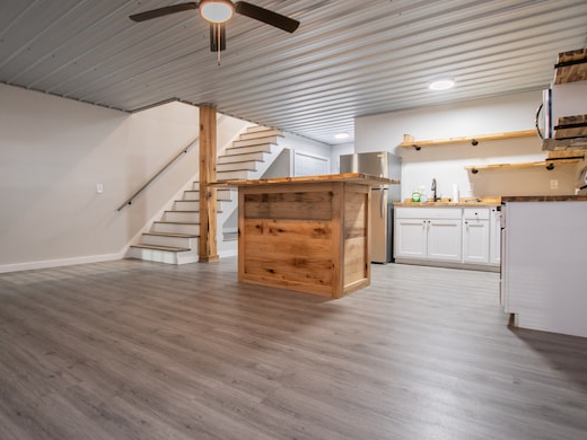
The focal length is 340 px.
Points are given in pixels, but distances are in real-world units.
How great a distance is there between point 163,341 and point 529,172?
5.28m

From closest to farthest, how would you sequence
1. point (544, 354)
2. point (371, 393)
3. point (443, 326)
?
1. point (371, 393)
2. point (544, 354)
3. point (443, 326)

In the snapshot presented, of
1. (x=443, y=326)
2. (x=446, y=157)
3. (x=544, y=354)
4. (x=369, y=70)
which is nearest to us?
(x=544, y=354)

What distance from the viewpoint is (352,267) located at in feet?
11.5

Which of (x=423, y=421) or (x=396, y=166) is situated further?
(x=396, y=166)

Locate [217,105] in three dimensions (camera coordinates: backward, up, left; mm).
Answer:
(-5641, 1909, 1276)

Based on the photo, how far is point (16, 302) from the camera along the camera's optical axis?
293 cm

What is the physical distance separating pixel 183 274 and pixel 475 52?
4160 mm

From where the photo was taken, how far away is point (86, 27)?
3030mm

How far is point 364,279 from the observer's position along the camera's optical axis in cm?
372

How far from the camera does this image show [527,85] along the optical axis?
4.70 m

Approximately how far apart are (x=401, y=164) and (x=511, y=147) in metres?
1.56

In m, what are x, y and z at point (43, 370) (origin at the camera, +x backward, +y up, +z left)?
(-1.71, -0.77, 1.28)

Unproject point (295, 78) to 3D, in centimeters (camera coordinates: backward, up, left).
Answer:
(-453, 187, -1)

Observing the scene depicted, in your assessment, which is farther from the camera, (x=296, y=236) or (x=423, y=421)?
(x=296, y=236)

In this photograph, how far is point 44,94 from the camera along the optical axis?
465cm

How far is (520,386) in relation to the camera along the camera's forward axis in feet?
5.48

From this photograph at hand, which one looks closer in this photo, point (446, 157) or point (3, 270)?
point (3, 270)

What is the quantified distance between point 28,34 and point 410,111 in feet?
17.2

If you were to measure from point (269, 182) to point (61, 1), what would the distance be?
7.38ft

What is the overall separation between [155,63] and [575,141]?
4180 millimetres

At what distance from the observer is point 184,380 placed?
5.37ft

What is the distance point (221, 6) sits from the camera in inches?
90.8
